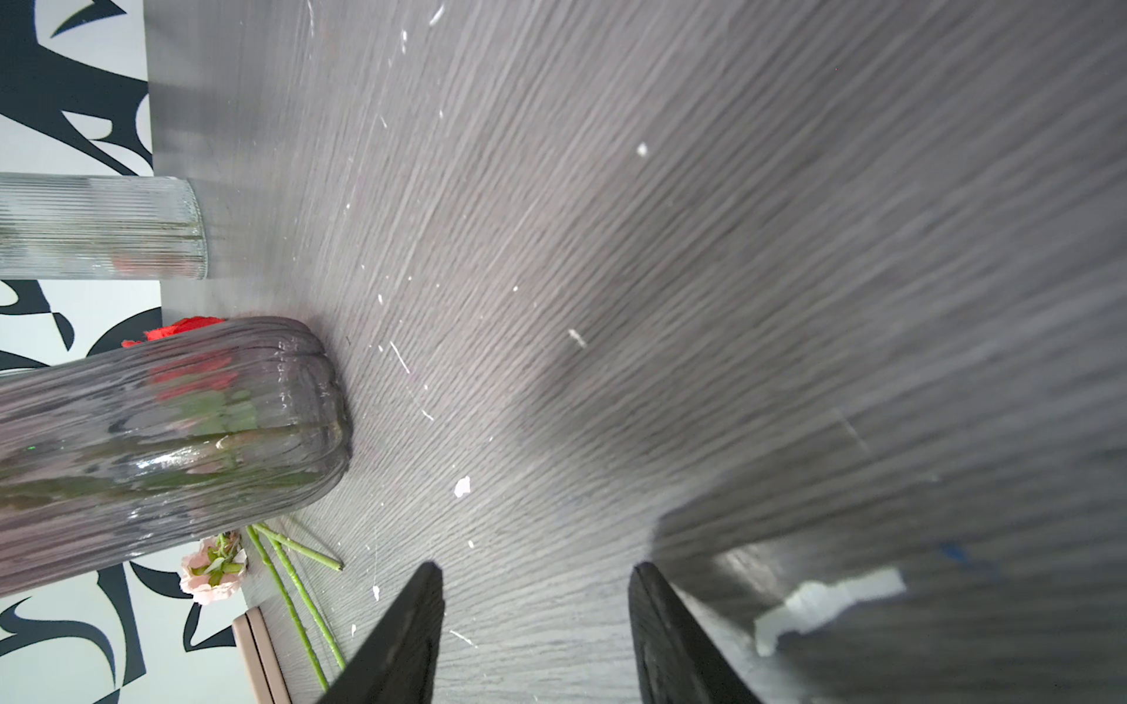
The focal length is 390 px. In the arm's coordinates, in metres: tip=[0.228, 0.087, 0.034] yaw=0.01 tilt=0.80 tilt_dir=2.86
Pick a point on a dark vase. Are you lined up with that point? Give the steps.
Dark vase: pixel (183, 427)
Spot straight below the gripper: (595, 535)
Gap right in the image ≈ -0.164 m
Gap up in the image ≈ 0.003 m
Image right, in the arm's axes = (cos(yaw), sin(yaw)) = (cos(0.01), sin(0.01)) = (1.000, 0.010)
Image up, in the arm's axes = (-sin(yaw), cos(yaw)) = (-0.010, 1.000)
Move = gap right × image right + gap up × image up = -0.164 × (1.000, 0.010) + 0.003 × (-0.010, 1.000) = (-0.164, 0.001) m
Target = tip + move = (0.228, 0.087) + (-0.164, 0.001) = (0.064, 0.088) m
Distance to move = √((-0.164)² + 0.001²) = 0.164 m
Lined up (within 0.02 m)? 0.164 ≥ 0.02, so no
